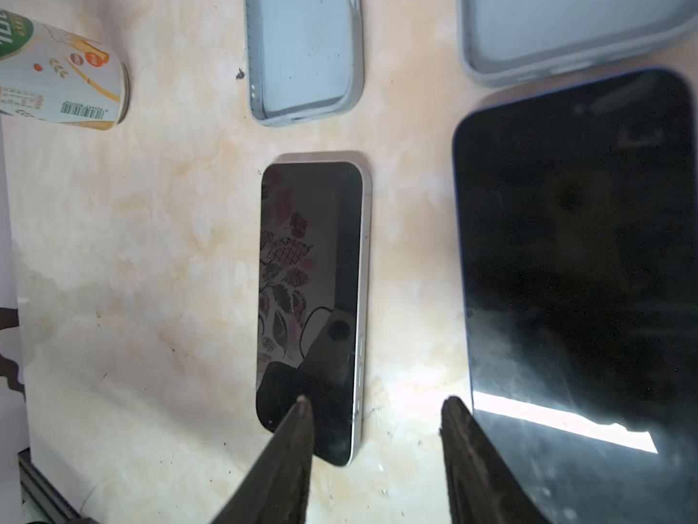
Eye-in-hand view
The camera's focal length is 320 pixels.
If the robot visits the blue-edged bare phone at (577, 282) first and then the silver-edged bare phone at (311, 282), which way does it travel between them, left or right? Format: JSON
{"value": "left"}
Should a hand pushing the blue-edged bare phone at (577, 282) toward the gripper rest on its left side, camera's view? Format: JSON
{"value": "no"}
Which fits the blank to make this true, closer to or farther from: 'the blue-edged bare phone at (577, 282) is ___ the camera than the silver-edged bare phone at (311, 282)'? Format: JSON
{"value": "closer to"}
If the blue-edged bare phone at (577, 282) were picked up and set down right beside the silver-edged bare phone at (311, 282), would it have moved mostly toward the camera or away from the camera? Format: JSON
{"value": "away from the camera"}
